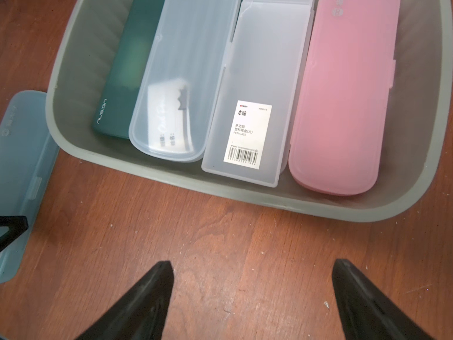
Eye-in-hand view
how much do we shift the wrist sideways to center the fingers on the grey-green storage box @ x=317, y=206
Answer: right: 4.6 cm
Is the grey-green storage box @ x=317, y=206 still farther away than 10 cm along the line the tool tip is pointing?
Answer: no
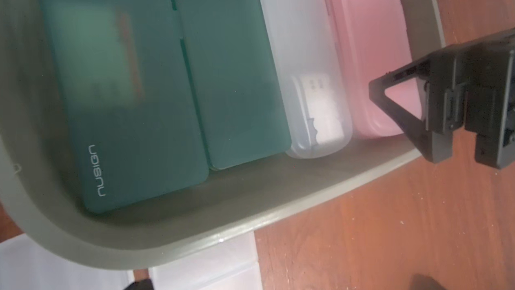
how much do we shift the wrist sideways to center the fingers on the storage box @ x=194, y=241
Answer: left: 4.7 cm
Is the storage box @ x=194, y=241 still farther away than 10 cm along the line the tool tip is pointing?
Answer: no
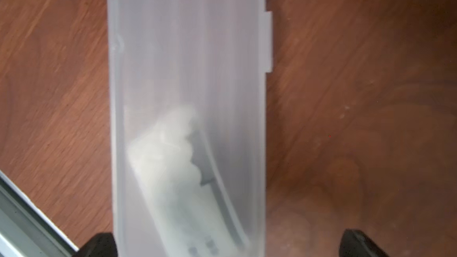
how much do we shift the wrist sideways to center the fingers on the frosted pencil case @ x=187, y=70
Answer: left: 2.2 cm
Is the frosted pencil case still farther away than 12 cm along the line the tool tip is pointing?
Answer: no
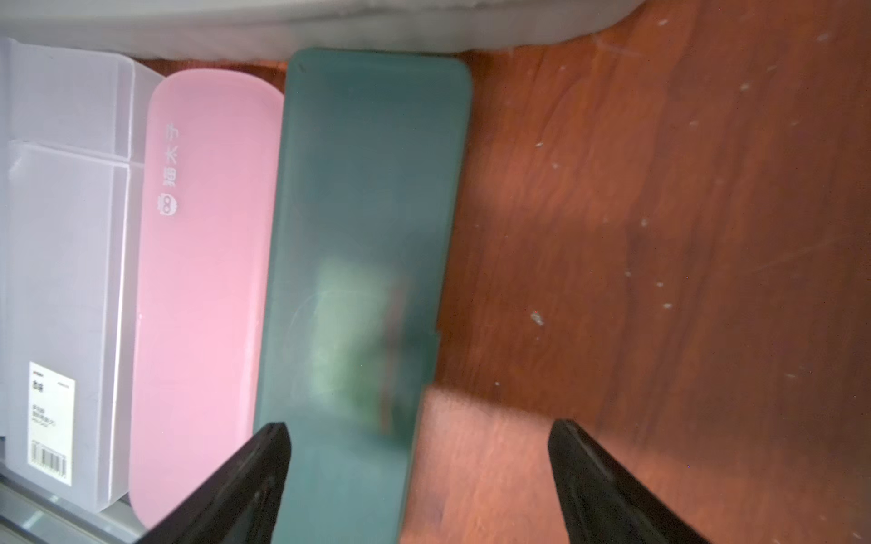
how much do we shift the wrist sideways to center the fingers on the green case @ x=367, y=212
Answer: left: 2.2 cm
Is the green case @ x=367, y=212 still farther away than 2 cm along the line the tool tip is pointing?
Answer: yes
